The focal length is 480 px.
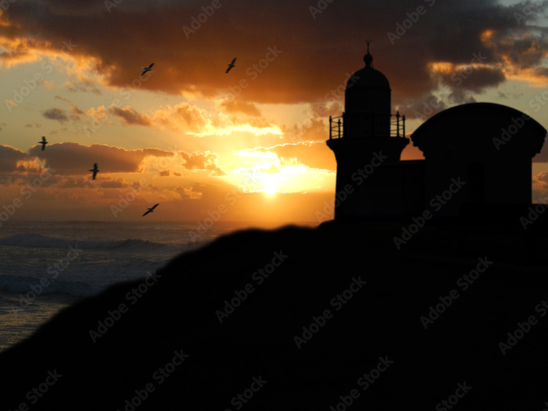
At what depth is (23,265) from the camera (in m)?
40.5

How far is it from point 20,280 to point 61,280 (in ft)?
6.99

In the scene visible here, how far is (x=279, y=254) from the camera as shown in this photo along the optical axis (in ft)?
48.3

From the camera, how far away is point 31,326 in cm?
1572

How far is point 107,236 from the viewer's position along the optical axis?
74.9 meters

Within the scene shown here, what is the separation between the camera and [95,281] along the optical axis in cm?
2855

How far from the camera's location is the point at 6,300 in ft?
70.7

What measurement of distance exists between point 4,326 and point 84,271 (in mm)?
19659

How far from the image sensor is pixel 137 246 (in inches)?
2296

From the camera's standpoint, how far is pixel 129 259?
44791 mm

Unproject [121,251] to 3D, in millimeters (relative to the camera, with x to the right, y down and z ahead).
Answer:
(-16671, 5034, 53028)

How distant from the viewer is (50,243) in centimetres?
6141

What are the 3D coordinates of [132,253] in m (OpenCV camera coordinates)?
(-15.04, 5.09, 51.57)

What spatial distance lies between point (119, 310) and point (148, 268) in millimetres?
23769

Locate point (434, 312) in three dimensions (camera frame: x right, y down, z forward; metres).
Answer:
(2.88, 1.93, 8.65)

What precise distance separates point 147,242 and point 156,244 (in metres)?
2.10
